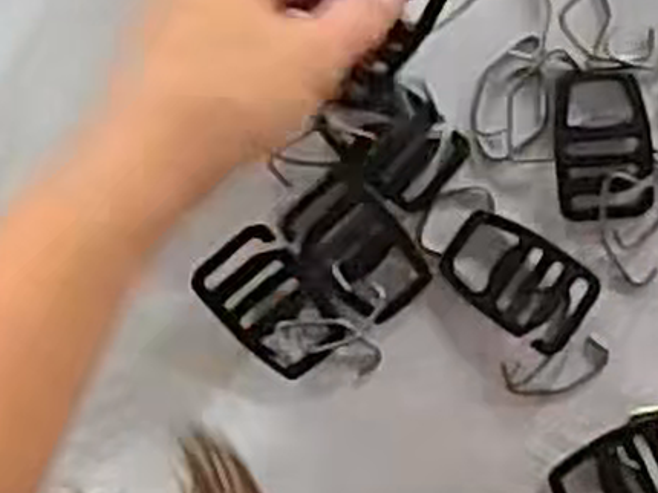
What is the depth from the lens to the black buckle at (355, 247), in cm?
44.0
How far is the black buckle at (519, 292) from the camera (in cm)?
44.3
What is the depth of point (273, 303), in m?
0.434
